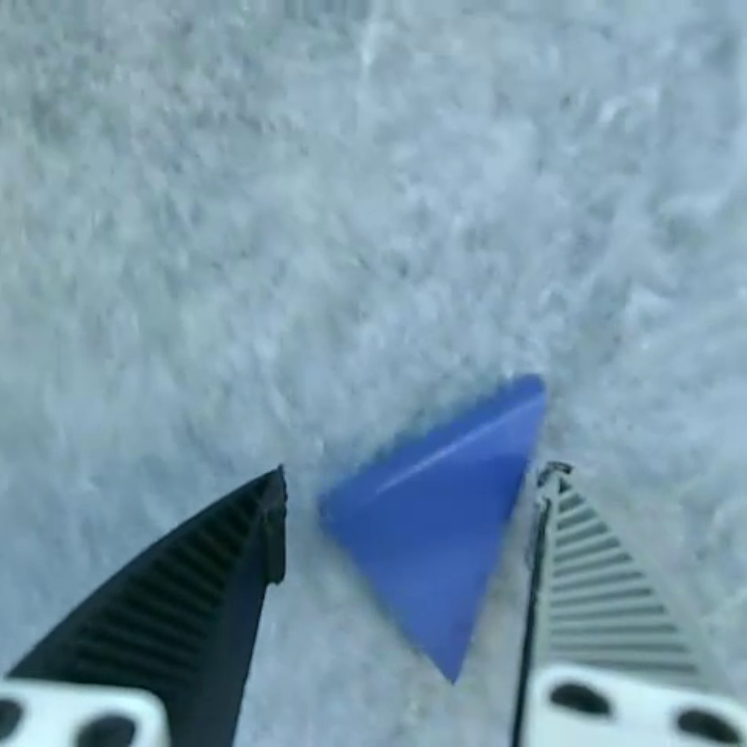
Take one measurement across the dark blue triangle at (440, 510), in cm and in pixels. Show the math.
True span ~ 2.9 cm
Edges: (347, 479), (503, 531)
Span in the image = sqrt((503 - 347)**2 + (531 - 479)**2) = 164 px
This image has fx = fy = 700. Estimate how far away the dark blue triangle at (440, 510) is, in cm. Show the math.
Distance = focal length * true span / span in the image = 700 * 2.9 / 164 = 12.4 cm
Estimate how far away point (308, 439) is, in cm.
12.9
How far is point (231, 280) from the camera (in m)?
0.12
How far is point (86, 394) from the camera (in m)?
0.13
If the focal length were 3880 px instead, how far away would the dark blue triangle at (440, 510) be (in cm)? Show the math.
Distance = focal length * true span / span in the image = 3880 * 2.9 / 164 = 68.6 cm
